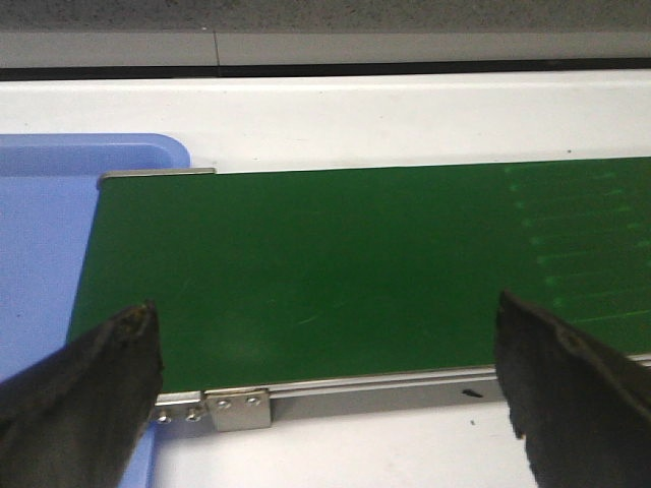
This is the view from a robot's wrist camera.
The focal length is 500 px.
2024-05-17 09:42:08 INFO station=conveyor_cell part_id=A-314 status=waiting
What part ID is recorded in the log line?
The part ID recorded in the log line is A-314.
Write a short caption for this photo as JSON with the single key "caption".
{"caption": "An empty green conveyor-like surface with a metal edge beside a blue tray, seen between two dark gripper fingers"}
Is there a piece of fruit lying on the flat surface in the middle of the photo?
No, there is no fruit on that surface.
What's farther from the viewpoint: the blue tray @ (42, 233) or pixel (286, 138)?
pixel (286, 138)
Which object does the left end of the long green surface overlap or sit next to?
The left end of the green surface is next to a blue tray-like object.
